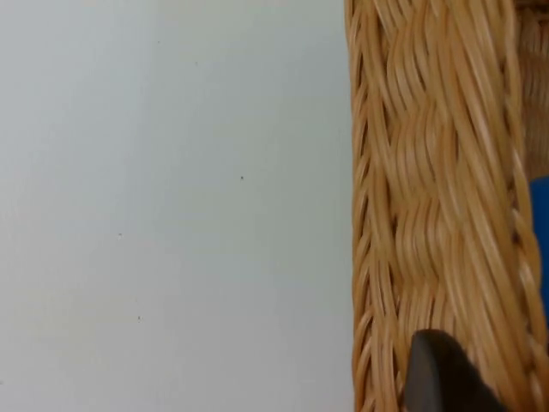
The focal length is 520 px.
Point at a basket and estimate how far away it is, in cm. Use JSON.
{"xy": [450, 73], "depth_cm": 12.2}
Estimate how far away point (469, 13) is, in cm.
12.2
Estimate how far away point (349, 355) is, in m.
0.226
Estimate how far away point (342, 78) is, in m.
0.248
